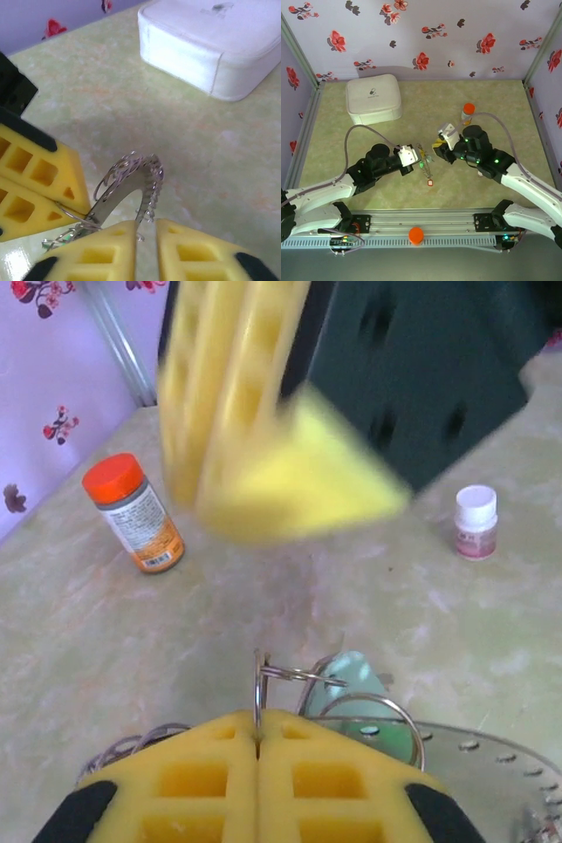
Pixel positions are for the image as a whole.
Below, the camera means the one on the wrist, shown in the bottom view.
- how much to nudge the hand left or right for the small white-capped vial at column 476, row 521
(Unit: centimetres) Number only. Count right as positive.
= +15.0
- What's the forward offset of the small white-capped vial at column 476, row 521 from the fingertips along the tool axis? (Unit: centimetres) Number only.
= 22.5
